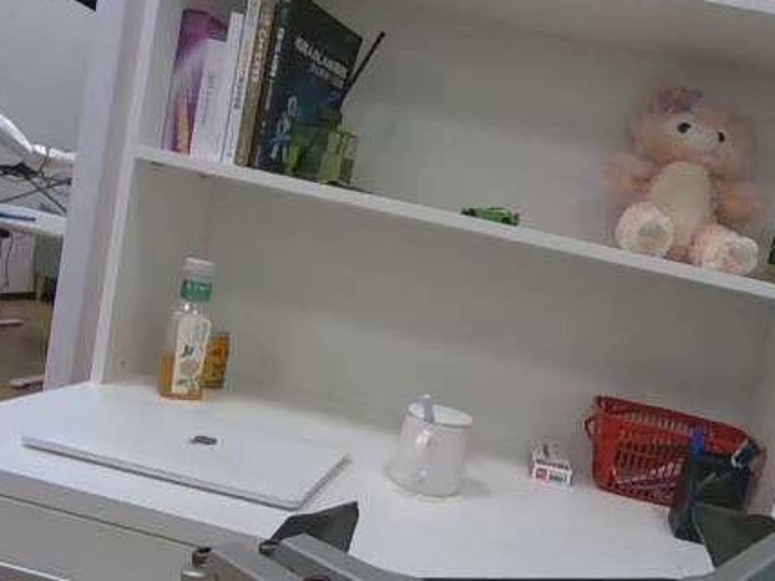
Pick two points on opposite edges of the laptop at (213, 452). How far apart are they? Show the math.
True span ≈ 31.0 cm
Edge pixels: (73, 419), (328, 480)
Span in the image = sqrt((328 - 73)^2 + (480 - 419)^2) = 262 px
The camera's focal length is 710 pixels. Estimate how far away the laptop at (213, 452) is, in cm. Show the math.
Distance = focal length * true span / span in the image = 710 * 31.0 / 262 = 84.0 cm
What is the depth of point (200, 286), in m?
1.013
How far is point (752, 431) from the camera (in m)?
1.115
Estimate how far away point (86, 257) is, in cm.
124.6
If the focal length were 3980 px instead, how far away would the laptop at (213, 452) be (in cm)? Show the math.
Distance = focal length * true span / span in the image = 3980 * 31.0 / 262 = 470.9 cm
